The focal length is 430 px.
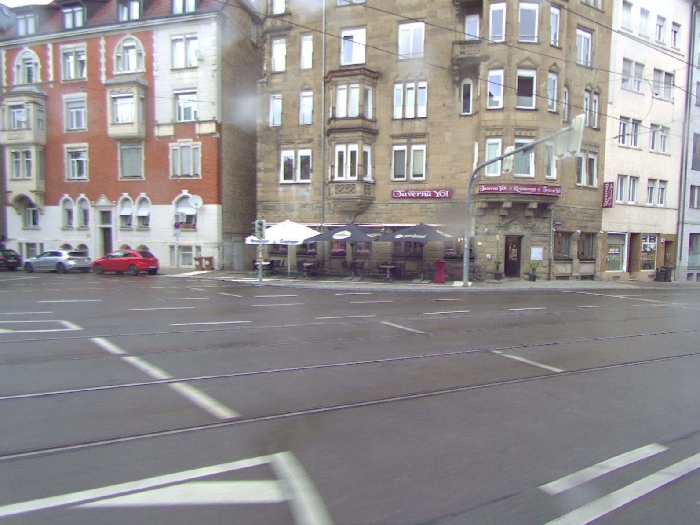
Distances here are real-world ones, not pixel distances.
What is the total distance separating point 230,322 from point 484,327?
199 inches

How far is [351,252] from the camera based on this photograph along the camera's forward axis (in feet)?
87.8

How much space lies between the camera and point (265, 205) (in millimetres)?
28391

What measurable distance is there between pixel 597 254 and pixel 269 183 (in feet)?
70.3

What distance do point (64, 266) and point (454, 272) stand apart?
23.8 m

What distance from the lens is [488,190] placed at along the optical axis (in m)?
23.1

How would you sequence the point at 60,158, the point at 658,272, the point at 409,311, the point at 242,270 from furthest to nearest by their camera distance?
1. the point at 60,158
2. the point at 658,272
3. the point at 242,270
4. the point at 409,311

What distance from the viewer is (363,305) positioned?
11.7 metres

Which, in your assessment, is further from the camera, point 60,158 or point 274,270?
point 60,158

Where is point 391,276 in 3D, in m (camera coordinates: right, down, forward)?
(2.32, 0.75, 23.77)

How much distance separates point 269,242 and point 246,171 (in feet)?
24.1

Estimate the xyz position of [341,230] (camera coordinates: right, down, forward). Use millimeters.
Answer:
(-400, -1640, 22904)

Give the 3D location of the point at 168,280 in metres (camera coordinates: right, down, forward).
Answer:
(-12.70, 1.20, 31.19)

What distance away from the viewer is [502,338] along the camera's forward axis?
25.7 feet

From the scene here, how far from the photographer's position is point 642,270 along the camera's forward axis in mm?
28832

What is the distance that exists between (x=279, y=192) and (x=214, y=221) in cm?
520

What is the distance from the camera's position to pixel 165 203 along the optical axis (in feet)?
101

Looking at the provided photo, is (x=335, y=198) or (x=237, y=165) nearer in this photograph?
(x=335, y=198)

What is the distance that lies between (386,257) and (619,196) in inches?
637

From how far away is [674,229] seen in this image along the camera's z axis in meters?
30.1

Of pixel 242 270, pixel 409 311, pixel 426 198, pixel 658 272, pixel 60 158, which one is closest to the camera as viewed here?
pixel 409 311

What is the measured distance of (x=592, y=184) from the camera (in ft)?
86.7

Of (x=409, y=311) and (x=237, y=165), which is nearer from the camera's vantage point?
(x=409, y=311)
